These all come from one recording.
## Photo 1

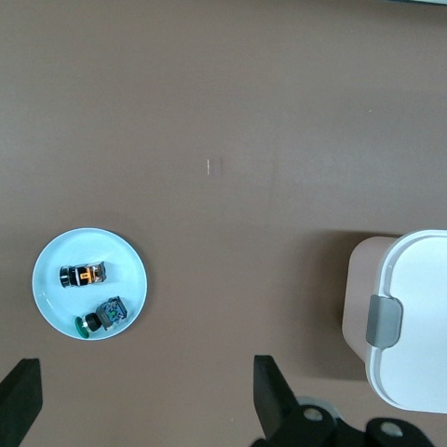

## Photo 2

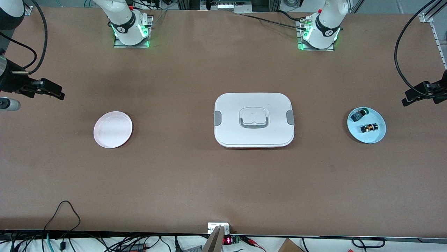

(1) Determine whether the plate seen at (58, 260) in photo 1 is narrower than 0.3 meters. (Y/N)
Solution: Y.
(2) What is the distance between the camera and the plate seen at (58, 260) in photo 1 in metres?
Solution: 0.599
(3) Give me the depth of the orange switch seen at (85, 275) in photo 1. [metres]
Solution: 0.566
